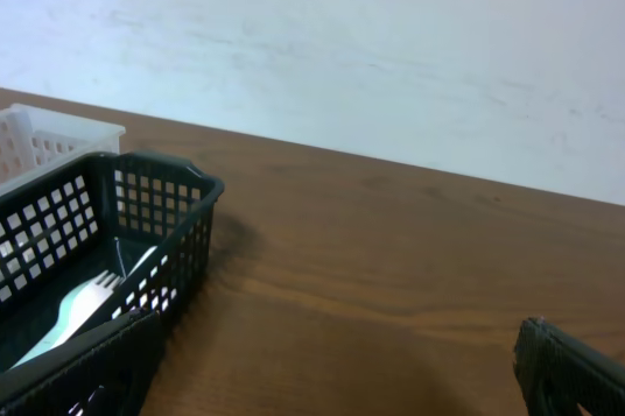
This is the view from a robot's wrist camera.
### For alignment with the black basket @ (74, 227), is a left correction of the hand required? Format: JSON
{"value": true}

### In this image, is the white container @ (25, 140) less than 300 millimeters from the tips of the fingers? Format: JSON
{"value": false}

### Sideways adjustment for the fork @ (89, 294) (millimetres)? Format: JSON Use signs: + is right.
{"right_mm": -186}

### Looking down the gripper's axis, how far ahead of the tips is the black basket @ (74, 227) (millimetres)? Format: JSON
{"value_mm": 200}

